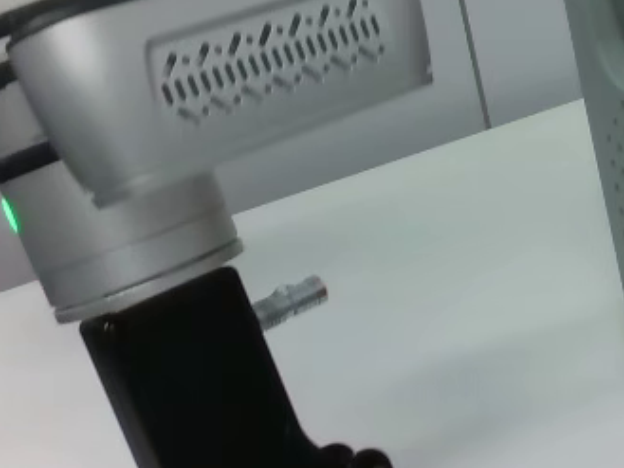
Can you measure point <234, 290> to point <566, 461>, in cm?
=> Approximately 18.4 cm.
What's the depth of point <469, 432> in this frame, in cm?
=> The camera is 48.0 cm from point <469, 432>.
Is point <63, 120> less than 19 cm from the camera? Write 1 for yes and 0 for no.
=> 0
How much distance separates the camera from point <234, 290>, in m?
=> About 0.329 m from the camera.
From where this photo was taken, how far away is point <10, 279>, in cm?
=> About 80.5 cm.
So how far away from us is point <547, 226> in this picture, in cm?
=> Roughly 61.8 cm.
